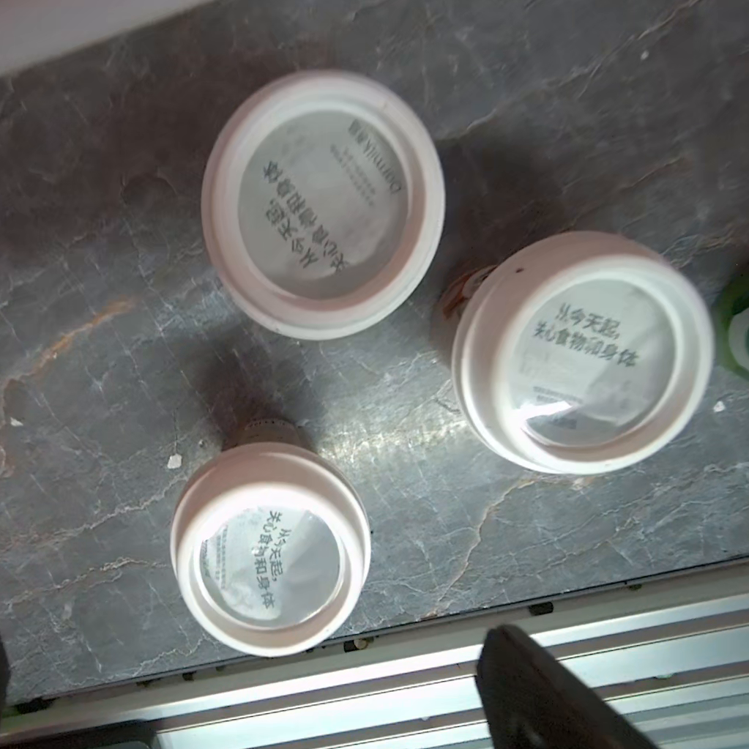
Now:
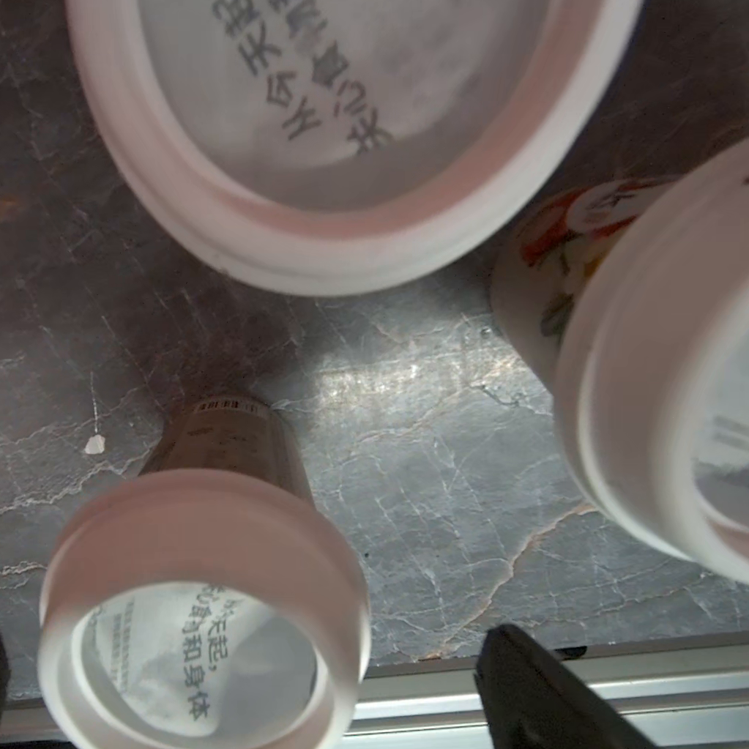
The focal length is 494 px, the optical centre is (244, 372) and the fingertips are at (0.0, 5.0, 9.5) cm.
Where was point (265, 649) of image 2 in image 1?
[305, 566]
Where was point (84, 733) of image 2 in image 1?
[205, 615]
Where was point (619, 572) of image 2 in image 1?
[557, 532]
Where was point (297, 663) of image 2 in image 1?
[327, 567]
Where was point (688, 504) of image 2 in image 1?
[518, 431]
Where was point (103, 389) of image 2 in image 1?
[180, 421]
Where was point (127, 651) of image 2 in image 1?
[224, 561]
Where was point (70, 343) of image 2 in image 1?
[159, 390]
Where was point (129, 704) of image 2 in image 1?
[225, 598]
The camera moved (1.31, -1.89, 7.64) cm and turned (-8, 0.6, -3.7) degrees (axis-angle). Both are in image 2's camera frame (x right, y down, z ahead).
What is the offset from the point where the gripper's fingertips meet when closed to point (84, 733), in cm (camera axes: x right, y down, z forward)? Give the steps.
In image 1: (205, 615)
Lens distortion: small
With the camera's turn undone = (205, 615) rotated by (8, -0.6, 3.7) degrees = (189, 532)
Disparity in y = 532 − 733 = -201 px
Pixels from centre = 532 − 372 = 160 px
Depth = (focal length × move down − pixels from centre × move ahead) / disparity = (494 × (-1.89) − 160 × 7.64) / (-201) = (-933.66 − 1222.4) / (-201) = -2156.06 / (-201) = 10.7 cm
Right of the camera ≈ -3.5 cm
Down from the camera ≈ 7.4 cm
Offset = (right, down, depth) − fingertips = (-3.5, 7.4, 10.7) − (0.0, 5.0, 9.5) = (-3.5, 2.4, 1.2) cm
Would the fingertips close on that exact spot? no
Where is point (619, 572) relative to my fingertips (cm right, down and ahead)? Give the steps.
In image 1: (557, 532)
Lens distortion: small
With the camera's turn undone = (557, 532) rotated by (8, -0.6, 3.7) degrees = (530, 476)
Disparity in y = 476 − 572 = -96 px
Pixels from centre = 476 − 372 = 104 px
Depth = (focal length × move down − pixels from centre × move ahead) / disparity = (494 × (-1.89) − 104 × 7.64) / (-96) = (-933.66 − 794.56) / (-96) = -1728.22 / (-96) = 18.0 cm
Right of the camera ≈ 13.7 cm
Down from the camera ≈ 6.9 cm
Offset = (right, down, depth) − fingertips = (13.7, 6.9, 18.0) − (0.0, 5.0, 9.5) = (13.7, 1.9, 8.5) cm
Would the fingertips close on that exact spot? no
